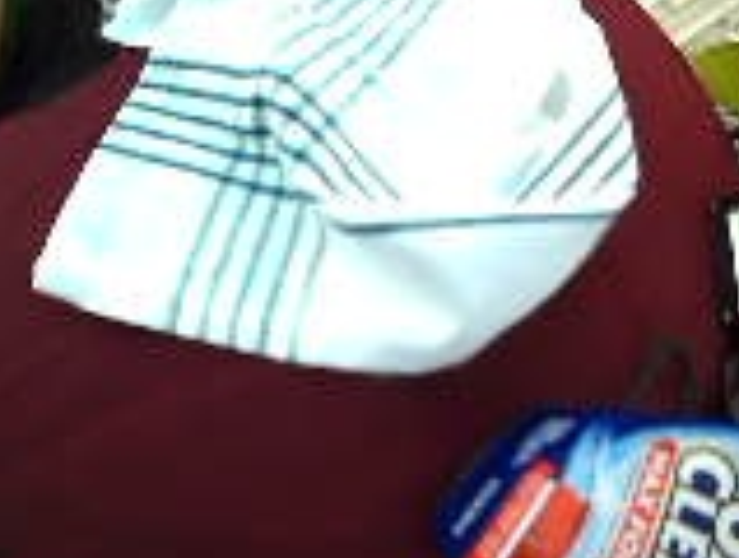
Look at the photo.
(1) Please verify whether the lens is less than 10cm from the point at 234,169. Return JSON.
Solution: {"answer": false}
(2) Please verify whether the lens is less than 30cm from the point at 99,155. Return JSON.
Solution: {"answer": true}
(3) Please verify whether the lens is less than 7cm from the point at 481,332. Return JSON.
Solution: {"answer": false}
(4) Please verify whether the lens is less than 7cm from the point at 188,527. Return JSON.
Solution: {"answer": false}
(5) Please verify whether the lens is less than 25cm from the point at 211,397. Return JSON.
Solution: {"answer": true}
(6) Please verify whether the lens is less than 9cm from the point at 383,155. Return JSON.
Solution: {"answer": false}
